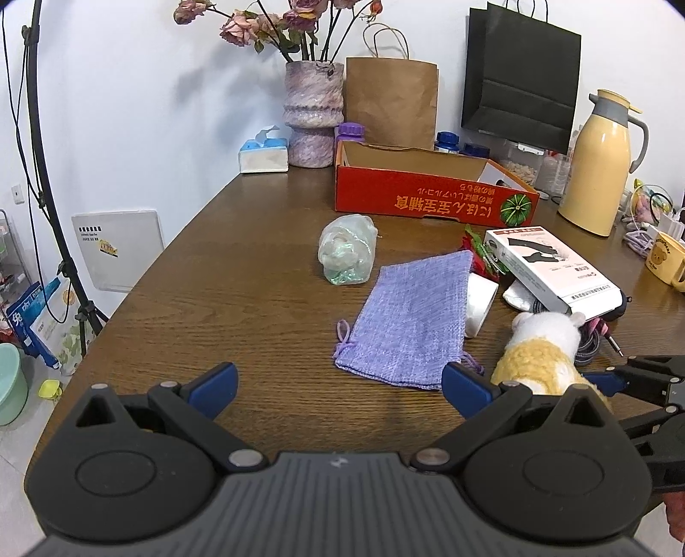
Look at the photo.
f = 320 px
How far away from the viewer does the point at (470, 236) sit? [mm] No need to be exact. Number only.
320
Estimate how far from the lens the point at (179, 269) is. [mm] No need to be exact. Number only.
325
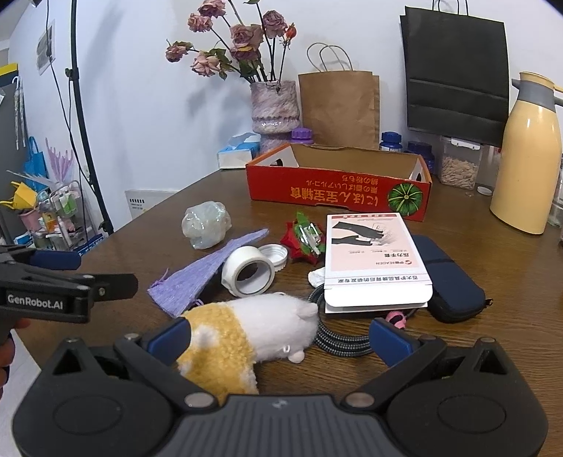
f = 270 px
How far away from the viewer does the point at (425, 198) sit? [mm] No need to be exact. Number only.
393
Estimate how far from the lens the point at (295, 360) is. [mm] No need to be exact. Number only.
203
